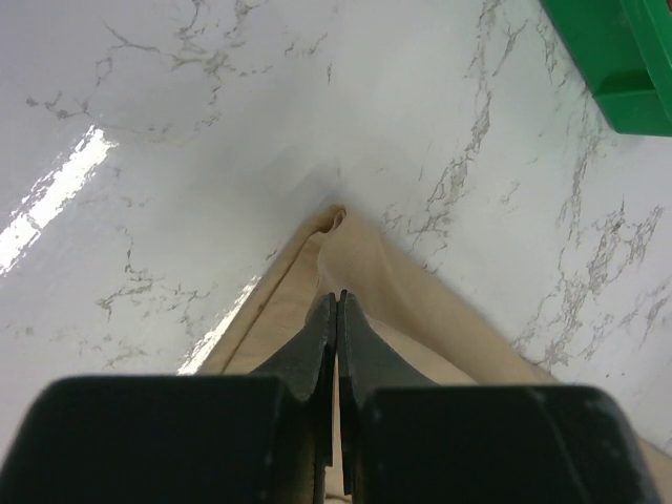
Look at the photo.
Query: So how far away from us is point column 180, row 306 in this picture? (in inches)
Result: 7.7 inches.
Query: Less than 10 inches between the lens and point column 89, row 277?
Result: yep
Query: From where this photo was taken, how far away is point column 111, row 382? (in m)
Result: Roughly 0.034 metres from the viewpoint.
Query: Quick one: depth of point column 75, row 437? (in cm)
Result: Roughly 3.1 centimetres.
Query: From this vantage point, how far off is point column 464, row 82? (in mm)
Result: Its depth is about 227 millimetres.
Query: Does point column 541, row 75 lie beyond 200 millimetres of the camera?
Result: yep
